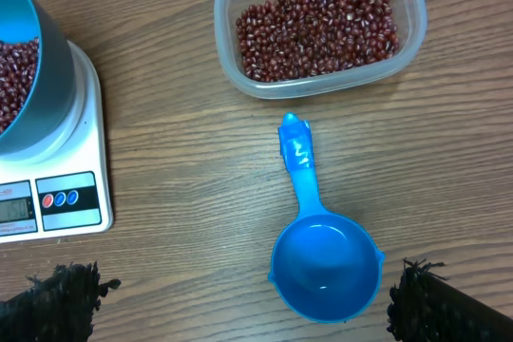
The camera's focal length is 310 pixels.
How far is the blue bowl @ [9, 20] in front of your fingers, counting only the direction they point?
approx. 26.2 centimetres
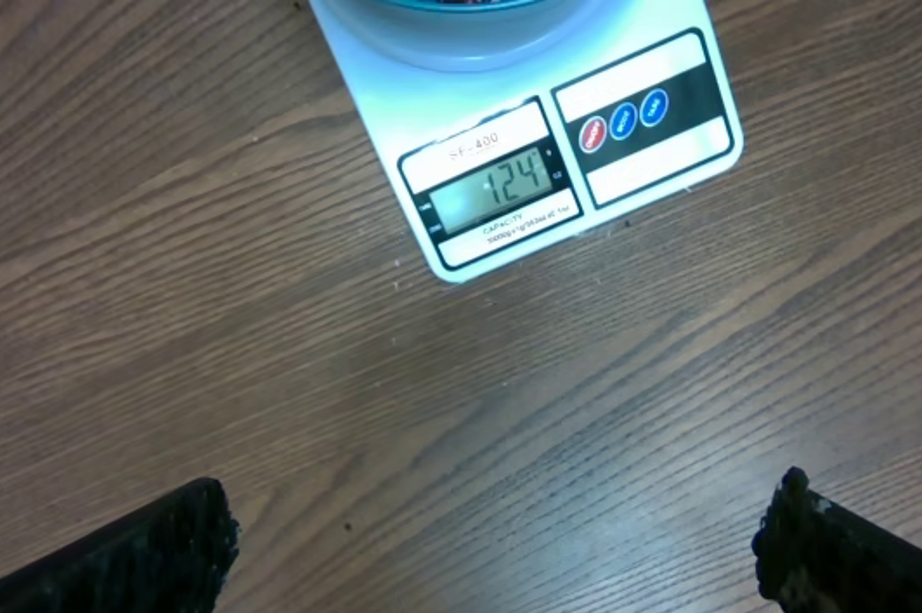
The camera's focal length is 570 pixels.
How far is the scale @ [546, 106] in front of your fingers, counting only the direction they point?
approx. 18.8 centimetres
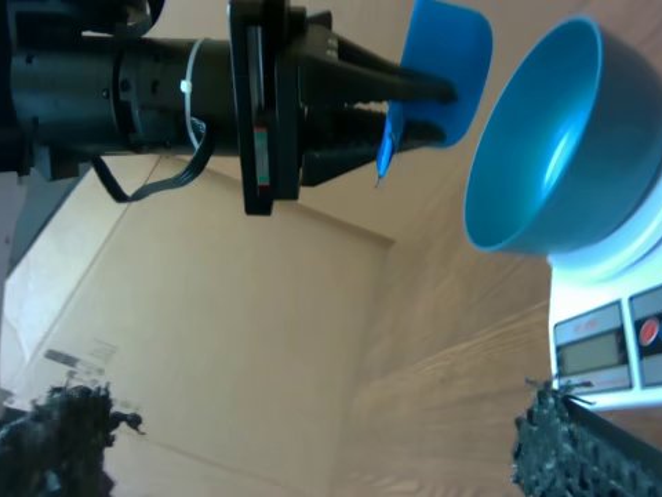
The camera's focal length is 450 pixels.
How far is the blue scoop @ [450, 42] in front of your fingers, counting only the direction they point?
approx. 16.6 centimetres
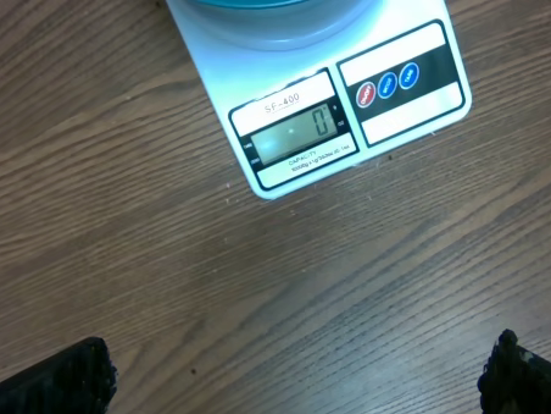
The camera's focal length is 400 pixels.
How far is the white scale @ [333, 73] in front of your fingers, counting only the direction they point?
approx. 18.5 centimetres
